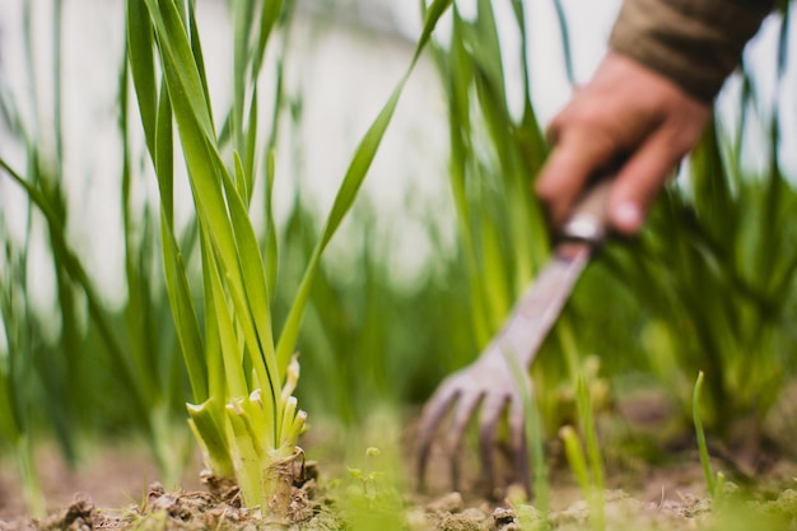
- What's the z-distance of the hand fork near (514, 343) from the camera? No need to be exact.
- Around 71 centimeters
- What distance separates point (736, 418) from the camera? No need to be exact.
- Around 81 centimeters
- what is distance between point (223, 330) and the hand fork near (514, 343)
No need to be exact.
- Around 25 centimeters
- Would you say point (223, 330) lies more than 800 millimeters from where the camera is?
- No
